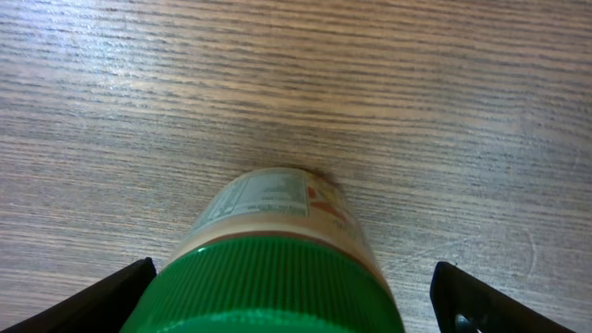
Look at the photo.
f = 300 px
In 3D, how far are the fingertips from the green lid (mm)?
46 millimetres.
